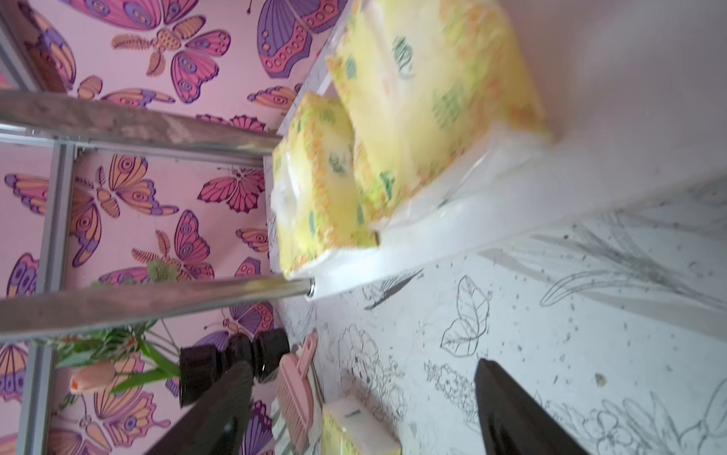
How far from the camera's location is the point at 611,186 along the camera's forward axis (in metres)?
0.101

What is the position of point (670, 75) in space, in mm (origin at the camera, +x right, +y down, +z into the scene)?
(97, -45, 88)

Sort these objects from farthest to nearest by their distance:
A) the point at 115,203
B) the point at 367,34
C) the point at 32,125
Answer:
the point at 115,203
the point at 32,125
the point at 367,34

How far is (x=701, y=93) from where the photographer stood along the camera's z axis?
84mm

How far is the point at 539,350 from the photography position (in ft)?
0.603

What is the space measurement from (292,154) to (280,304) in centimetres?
45.9

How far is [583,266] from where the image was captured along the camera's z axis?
16.3 centimetres

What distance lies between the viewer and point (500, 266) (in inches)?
8.07

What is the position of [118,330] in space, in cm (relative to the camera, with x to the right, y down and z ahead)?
(-35.8, 14.0, 42.1)

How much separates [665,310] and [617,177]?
8.3 centimetres

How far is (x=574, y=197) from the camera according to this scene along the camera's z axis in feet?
0.365

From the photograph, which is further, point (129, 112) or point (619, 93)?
point (129, 112)

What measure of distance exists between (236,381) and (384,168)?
112mm

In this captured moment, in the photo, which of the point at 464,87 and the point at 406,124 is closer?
the point at 464,87

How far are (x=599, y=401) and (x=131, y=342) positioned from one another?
55.6cm

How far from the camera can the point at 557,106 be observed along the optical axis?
4.53 inches

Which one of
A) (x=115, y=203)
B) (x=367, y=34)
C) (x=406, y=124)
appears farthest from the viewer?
(x=115, y=203)

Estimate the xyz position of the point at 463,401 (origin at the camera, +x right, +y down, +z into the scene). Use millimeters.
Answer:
(80, 129, 233)

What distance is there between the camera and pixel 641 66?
3.69 inches

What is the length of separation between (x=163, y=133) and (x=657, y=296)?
0.396 metres

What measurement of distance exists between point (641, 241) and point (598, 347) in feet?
0.189

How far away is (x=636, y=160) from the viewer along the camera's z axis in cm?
9.6

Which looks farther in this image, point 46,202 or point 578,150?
point 46,202
